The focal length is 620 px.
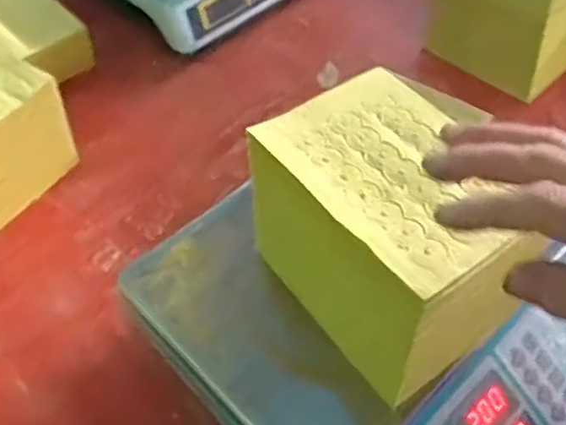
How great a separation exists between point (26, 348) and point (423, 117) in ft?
1.273

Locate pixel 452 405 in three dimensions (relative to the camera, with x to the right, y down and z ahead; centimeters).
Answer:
(11.8, 13.4, 42.7)

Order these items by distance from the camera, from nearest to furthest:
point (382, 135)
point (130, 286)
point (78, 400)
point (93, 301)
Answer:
point (382, 135) < point (130, 286) < point (78, 400) < point (93, 301)

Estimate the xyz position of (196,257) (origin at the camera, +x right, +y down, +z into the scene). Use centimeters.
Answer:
(-6.6, 3.4, 48.0)

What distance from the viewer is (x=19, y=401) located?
0.515 metres

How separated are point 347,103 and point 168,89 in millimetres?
377

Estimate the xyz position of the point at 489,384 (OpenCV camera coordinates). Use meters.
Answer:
(0.150, 0.124, 0.444)

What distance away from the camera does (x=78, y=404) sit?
1.686 feet

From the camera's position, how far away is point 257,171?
411mm

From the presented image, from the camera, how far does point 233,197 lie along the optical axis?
495 millimetres

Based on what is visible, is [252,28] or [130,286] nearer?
[130,286]

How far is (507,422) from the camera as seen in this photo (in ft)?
1.456

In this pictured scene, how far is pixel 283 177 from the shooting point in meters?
0.384

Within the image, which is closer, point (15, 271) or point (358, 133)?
point (358, 133)

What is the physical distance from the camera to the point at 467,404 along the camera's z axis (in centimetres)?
43.5

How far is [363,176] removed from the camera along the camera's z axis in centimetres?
37.9

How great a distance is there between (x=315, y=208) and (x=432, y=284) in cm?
8.4

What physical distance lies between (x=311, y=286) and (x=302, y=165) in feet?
0.290

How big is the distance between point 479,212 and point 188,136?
1.594 ft

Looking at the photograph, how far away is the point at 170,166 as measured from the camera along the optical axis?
677 mm

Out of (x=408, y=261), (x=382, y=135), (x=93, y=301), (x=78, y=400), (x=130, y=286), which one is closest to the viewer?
(x=408, y=261)

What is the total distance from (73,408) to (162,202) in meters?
0.221

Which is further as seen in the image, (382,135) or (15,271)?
(15,271)
